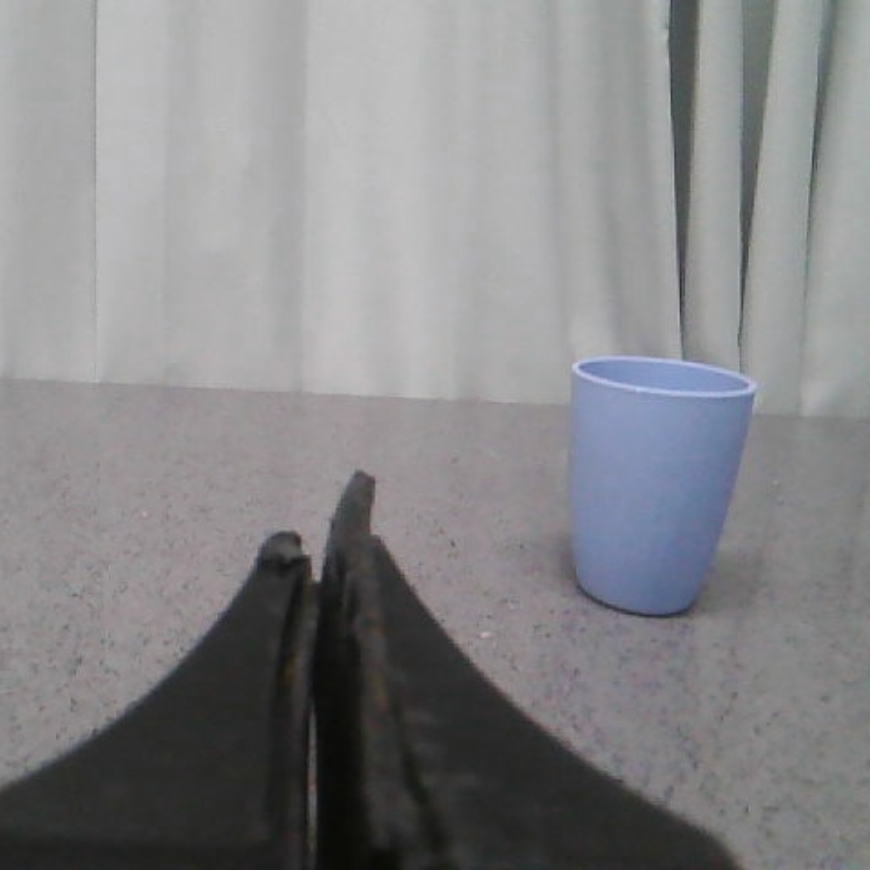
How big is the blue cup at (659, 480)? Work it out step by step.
Physical span ≈ 12.4 cm
Edge pixels: (652, 614), (666, 359)
Span in the image = √((666 − 652)² + (614 − 359)²) = 255 px
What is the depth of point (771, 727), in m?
0.33
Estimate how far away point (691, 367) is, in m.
0.43
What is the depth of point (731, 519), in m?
0.54
